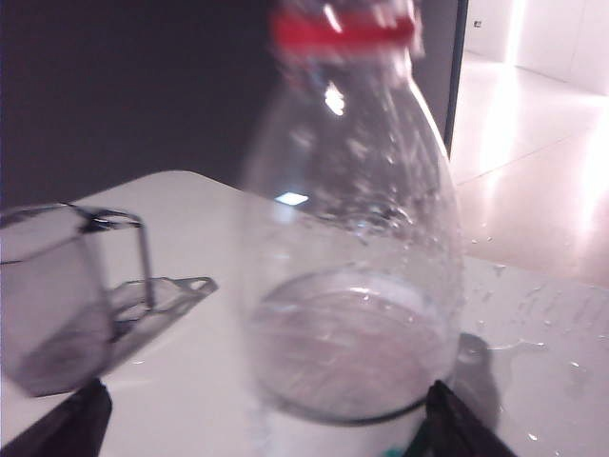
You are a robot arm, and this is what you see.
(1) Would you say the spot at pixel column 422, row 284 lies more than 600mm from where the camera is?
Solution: no
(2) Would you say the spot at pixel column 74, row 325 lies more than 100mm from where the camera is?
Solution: yes
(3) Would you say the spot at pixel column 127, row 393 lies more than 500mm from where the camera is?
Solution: no
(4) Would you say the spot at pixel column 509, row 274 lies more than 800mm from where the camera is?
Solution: no
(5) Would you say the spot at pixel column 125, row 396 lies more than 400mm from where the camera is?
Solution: no
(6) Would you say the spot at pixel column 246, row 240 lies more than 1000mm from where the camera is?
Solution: no
